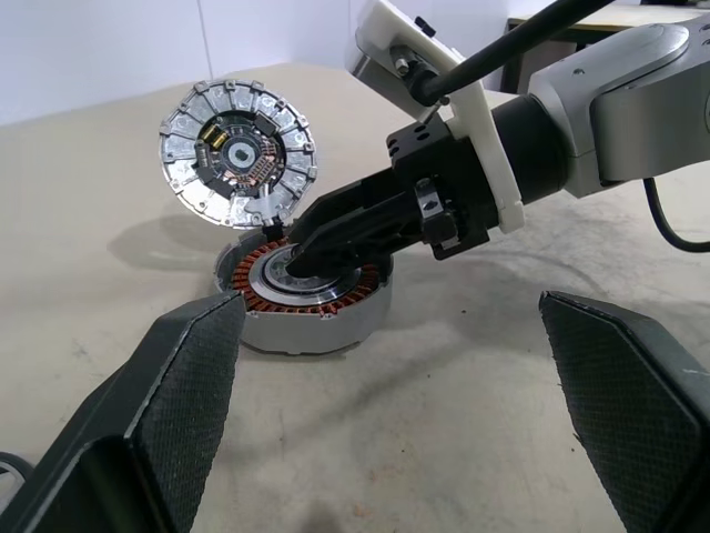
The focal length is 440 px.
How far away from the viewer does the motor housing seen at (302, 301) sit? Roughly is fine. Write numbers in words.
Twenty-one centimetres

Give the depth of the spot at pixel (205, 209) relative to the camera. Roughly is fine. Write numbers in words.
Twenty-four centimetres

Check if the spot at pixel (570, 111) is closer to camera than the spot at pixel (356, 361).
Yes

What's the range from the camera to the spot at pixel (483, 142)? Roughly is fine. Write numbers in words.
Sixteen centimetres

